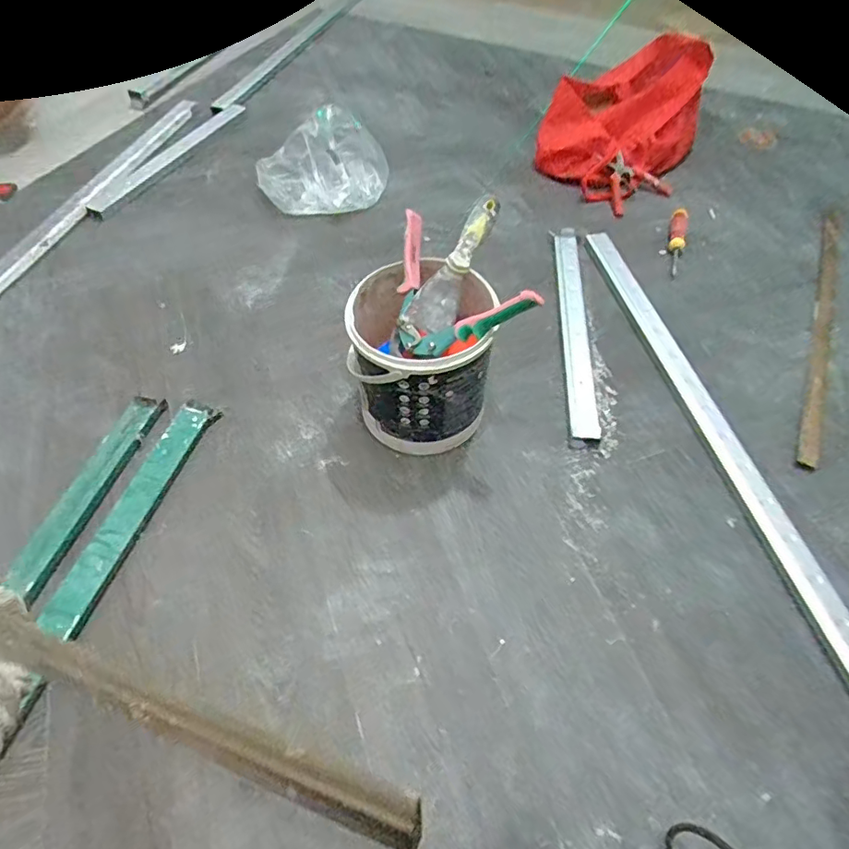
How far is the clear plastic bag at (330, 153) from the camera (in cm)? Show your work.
Opposite edges: (281, 213), (371, 133)
True span ≈ 23.3 cm
Apparent span = √((371 − 281)² + (213 − 133)²) = 120 px
Focal length ≈ 540 px
Distance = focal length × true span / apparent span = 540 × 23.3 / 120 = 104.8 cm
